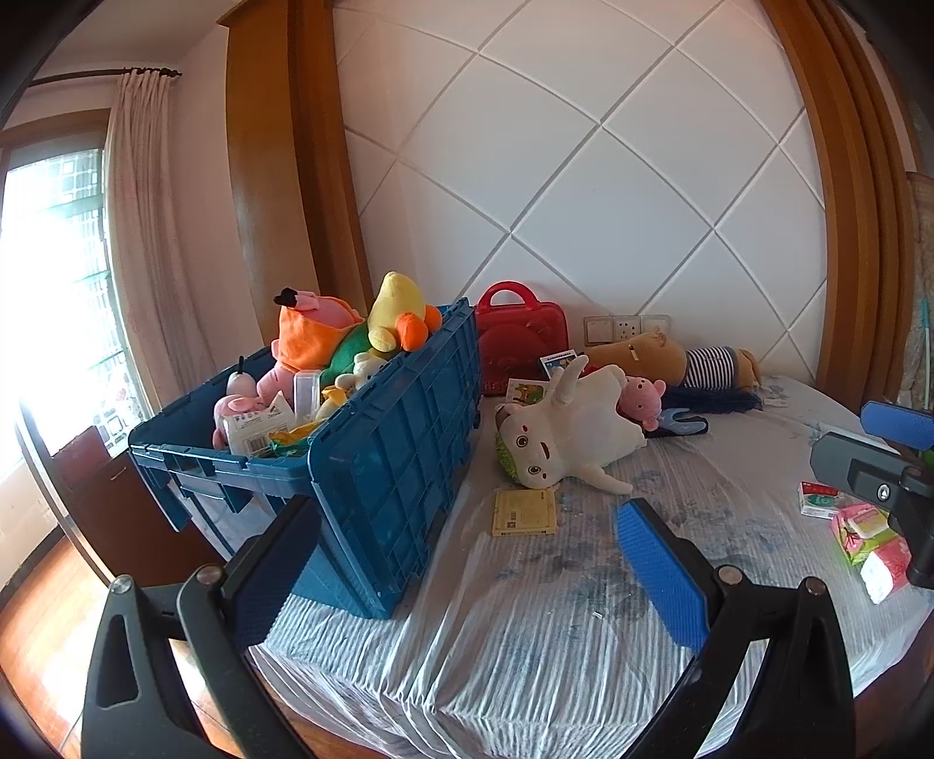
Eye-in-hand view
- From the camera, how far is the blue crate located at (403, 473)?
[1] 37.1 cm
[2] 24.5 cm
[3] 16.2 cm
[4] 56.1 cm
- [1] 37.1 cm
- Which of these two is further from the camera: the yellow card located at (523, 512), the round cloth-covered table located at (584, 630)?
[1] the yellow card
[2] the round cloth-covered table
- [1] the yellow card
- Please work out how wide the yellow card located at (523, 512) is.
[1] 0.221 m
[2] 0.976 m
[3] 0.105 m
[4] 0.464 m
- [3] 0.105 m
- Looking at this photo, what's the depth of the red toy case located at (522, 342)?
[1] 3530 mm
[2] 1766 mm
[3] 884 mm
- [3] 884 mm
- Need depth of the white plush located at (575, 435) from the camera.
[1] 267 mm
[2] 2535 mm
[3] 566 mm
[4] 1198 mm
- [3] 566 mm
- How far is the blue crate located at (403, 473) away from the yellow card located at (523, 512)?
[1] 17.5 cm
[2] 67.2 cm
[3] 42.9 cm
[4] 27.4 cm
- [4] 27.4 cm
